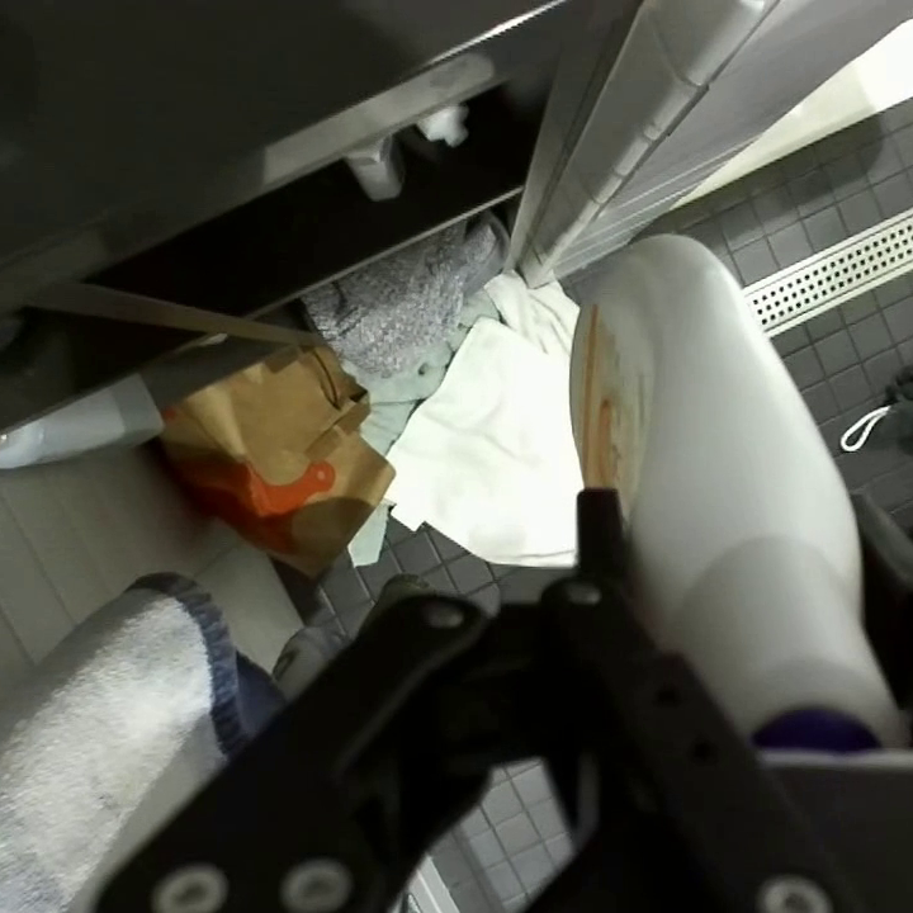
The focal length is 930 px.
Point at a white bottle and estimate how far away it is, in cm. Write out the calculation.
Position in the image: (722, 430)
Edges: (635, 550), (833, 462)
Apparent size = sqrt((833 - 635)^2 + (550 - 462)^2) = 217 px
Physical size ≈ 3.6 cm
Depth = focal length * physical size / apparent size = 930 * 3.6 / 217 = 15.4 cm
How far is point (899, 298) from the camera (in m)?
1.26
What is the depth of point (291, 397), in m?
0.96
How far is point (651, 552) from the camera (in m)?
0.14
